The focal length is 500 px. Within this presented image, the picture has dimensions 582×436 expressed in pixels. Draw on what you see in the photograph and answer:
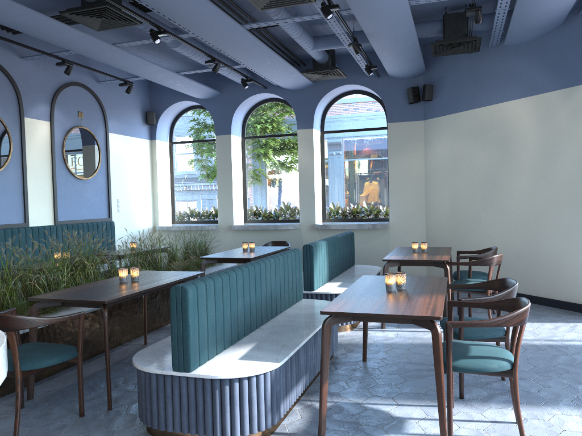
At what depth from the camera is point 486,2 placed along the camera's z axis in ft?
21.2

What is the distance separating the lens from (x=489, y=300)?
3487 millimetres

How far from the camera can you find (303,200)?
8.98 metres

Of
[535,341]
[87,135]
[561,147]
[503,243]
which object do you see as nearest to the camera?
[535,341]

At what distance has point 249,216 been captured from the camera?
9.87 meters

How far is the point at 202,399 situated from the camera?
289 centimetres

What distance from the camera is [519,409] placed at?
114 inches

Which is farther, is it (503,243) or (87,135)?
(87,135)

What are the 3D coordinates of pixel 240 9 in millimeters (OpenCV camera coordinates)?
(-627, -2567, 6211)

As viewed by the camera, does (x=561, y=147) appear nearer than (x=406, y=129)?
Yes

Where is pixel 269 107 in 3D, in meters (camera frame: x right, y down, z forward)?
(-0.42, -2.12, 9.64)

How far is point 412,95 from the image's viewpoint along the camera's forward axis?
8.16 metres

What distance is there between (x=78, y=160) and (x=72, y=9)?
3219mm

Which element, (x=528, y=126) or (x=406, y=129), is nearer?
(x=528, y=126)

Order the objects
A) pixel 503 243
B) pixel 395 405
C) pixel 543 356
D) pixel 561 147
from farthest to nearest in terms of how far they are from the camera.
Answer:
1. pixel 503 243
2. pixel 561 147
3. pixel 543 356
4. pixel 395 405

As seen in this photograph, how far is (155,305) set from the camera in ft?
18.5

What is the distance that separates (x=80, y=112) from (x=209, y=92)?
2.25 meters

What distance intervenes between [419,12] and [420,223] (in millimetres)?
3308

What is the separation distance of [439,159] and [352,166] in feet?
5.67

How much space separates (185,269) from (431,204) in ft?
13.3

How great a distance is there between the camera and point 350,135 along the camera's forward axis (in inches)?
361

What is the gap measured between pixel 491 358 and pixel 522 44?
201 inches

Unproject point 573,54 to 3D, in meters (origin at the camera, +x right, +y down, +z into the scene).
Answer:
(3.34, -1.93, 5.95)
